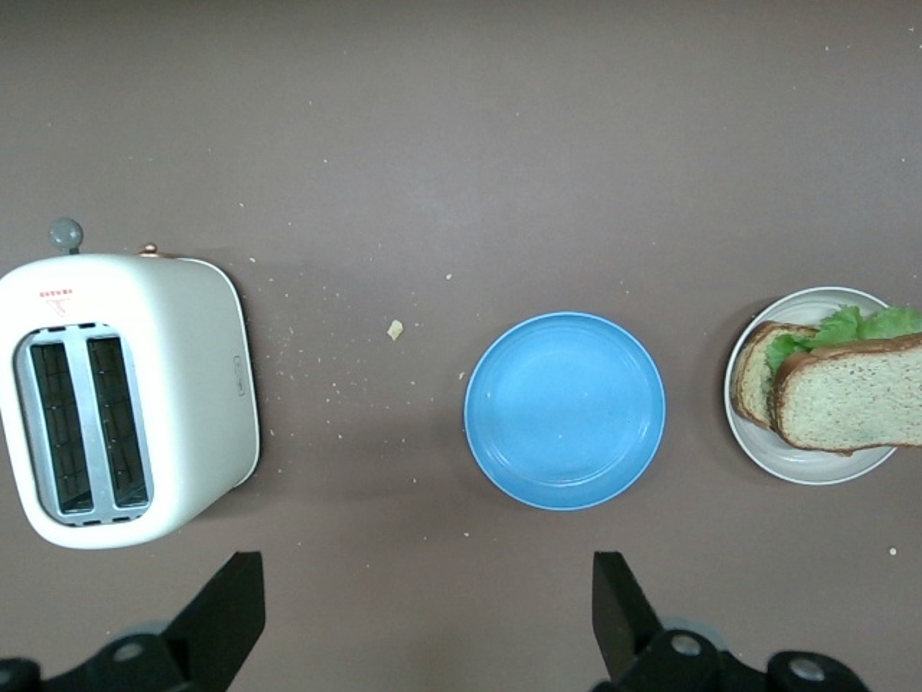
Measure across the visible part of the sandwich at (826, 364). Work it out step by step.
True size: about 12.8 cm
Edge pixels: (826, 317), (826, 450)
Size in the image = 450 - 317 = 133 px
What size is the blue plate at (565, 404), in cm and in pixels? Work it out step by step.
True size: about 19.7 cm
Edge pixels: (466, 411), (664, 411)
Size in the image = 664 - 466 = 198 px
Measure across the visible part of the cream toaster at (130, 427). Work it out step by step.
True size: about 21.4 cm
Edge pixels: (108, 254), (146, 541)
Size in the image = sqrt((146 - 108)^2 + (541 - 254)^2) = 290 px
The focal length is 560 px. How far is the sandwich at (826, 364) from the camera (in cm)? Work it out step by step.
Distance = focal length * true size / size in the image = 560 * 12.8 / 133 = 53.9 cm
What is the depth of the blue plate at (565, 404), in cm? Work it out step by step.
Distance = focal length * true size / size in the image = 560 * 19.7 / 198 = 55.7 cm
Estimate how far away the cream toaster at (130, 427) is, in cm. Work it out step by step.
Distance = focal length * true size / size in the image = 560 * 21.4 / 290 = 41.3 cm
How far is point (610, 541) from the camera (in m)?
0.58
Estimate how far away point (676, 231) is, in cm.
55.1
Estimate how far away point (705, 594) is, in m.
0.59
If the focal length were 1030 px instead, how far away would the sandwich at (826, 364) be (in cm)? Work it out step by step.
Distance = focal length * true size / size in the image = 1030 * 12.8 / 133 = 99.1 cm
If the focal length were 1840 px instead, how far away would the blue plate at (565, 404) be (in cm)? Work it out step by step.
Distance = focal length * true size / size in the image = 1840 * 19.7 / 198 = 183.1 cm
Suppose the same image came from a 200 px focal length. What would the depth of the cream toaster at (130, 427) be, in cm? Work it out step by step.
Distance = focal length * true size / size in the image = 200 * 21.4 / 290 = 14.8 cm
